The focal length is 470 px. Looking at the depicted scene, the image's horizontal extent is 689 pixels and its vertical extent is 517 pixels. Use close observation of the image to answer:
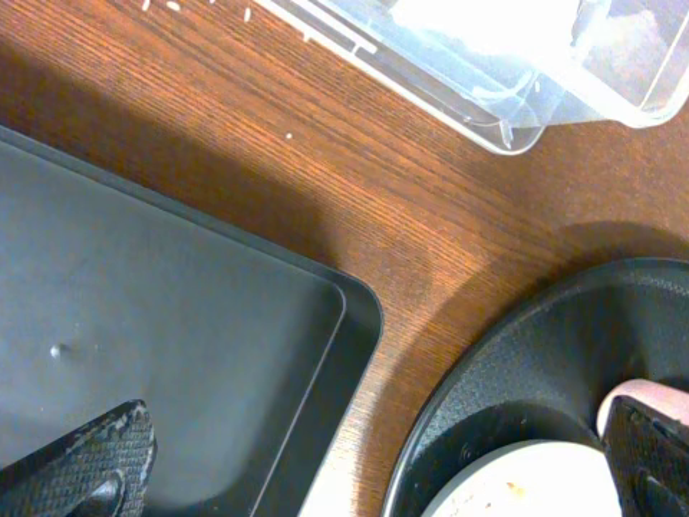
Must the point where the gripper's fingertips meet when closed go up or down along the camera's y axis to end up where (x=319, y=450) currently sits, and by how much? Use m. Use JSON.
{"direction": "down", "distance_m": 0.066}

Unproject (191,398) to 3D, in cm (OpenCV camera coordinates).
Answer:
(-8.0, 7.4, 25.3)

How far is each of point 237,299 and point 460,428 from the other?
161 mm

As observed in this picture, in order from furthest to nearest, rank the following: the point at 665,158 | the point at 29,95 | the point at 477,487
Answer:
the point at 665,158, the point at 477,487, the point at 29,95

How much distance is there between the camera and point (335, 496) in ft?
0.927

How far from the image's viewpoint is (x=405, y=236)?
0.896ft

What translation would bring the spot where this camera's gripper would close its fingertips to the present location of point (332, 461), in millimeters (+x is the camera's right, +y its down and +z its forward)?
(-14, 88, 185)

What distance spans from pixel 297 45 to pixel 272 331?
0.153 m

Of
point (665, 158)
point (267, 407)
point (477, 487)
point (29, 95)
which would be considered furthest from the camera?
point (665, 158)

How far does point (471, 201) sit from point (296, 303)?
0.121 metres

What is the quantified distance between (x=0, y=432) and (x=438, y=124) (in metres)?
0.275

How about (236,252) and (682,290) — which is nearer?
(236,252)

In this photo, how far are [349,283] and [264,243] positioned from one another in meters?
0.049

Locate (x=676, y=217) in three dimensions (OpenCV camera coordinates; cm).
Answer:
(24.1, -3.0, 31.8)

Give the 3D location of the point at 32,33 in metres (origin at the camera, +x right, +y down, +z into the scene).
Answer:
(-0.141, -0.102, 0.222)

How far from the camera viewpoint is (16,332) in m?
0.232

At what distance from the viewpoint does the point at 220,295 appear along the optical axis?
0.822 feet

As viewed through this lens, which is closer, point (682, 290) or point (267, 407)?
point (267, 407)

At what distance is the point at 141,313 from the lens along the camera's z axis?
24.3 centimetres

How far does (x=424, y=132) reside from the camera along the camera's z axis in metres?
0.268

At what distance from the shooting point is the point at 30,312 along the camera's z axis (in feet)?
0.762

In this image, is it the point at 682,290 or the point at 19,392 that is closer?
the point at 19,392

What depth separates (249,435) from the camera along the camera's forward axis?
0.263m

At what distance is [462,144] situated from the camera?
0.900 ft

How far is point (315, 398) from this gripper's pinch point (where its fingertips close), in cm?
17.5

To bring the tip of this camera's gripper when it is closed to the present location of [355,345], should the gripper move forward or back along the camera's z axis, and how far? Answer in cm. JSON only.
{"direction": "forward", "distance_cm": 16.1}

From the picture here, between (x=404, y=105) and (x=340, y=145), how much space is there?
4.4 cm
